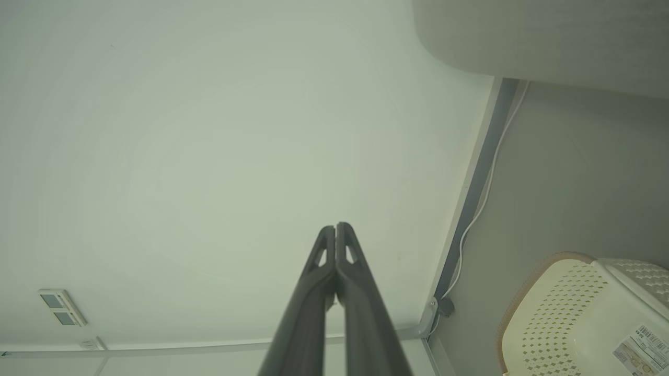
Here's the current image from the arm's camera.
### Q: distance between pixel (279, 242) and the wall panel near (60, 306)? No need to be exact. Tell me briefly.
It's about 71 cm.

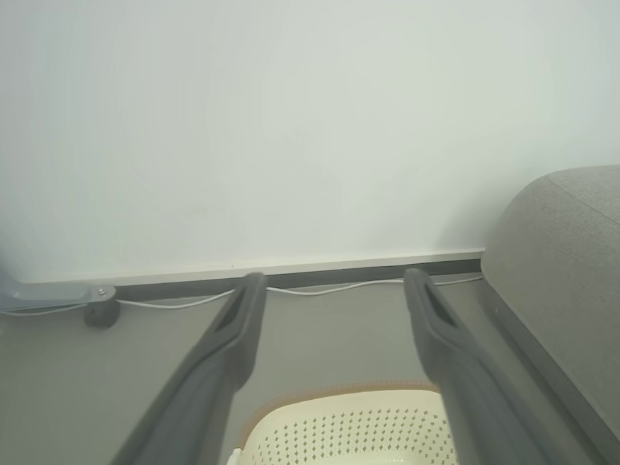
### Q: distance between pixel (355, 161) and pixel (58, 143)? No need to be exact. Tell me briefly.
It's about 48 cm.

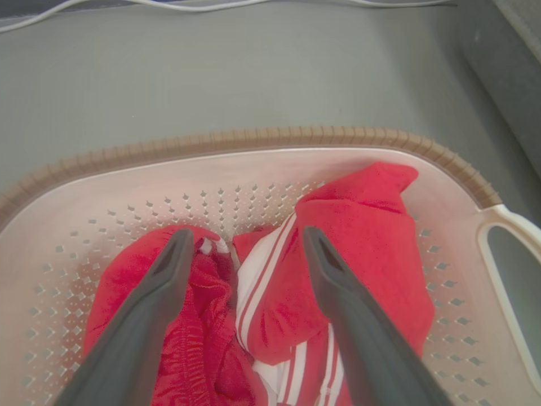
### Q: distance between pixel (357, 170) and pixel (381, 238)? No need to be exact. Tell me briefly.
It's about 5 cm.

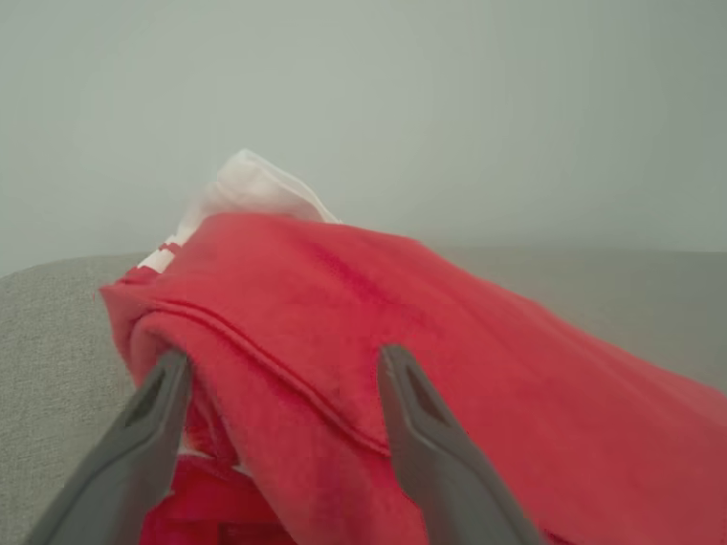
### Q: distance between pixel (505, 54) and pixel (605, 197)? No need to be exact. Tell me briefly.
It's about 26 cm.

